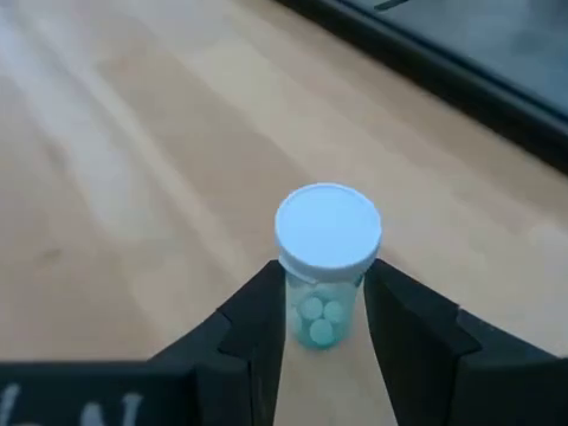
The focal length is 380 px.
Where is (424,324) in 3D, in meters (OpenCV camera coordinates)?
(0.027, 0.021, 0.072)

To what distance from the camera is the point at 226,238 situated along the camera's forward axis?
162 millimetres

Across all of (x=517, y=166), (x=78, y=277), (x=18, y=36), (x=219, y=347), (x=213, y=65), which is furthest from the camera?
(x=18, y=36)

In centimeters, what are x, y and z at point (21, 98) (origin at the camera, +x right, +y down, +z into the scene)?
(-15.0, -6.6, 22.3)

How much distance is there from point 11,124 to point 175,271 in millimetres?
137

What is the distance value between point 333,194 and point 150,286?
0.288 feet

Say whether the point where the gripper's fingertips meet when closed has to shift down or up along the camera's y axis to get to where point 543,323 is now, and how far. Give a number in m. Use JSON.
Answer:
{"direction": "down", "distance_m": 0.023}

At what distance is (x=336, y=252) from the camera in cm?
9.0

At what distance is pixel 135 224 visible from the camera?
0.168 metres

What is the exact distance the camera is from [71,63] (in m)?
0.245

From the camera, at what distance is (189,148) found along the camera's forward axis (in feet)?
0.640

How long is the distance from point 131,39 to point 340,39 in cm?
14.1

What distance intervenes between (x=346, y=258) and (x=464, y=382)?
0.120 feet

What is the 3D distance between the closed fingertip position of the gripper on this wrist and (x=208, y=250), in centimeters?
6.8

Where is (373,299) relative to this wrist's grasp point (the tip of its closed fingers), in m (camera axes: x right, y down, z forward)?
(0.009, 0.005, -0.009)

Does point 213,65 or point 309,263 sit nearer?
point 309,263

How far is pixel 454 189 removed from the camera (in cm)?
17.6

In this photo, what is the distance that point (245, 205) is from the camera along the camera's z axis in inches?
6.80

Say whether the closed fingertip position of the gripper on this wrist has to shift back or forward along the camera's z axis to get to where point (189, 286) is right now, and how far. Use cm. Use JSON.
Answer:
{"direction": "forward", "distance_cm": 4.0}

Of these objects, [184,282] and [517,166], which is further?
[517,166]

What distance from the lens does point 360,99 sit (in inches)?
8.56

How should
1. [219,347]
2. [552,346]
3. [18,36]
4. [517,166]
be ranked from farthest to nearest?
1. [18,36]
2. [517,166]
3. [552,346]
4. [219,347]

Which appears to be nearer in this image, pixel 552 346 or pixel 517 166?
pixel 552 346

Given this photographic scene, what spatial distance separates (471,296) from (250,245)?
0.089 m

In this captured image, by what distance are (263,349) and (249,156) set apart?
0.447 feet

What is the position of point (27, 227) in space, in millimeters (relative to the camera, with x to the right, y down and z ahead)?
(-110, 6, 168)

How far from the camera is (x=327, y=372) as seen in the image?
5.06 inches
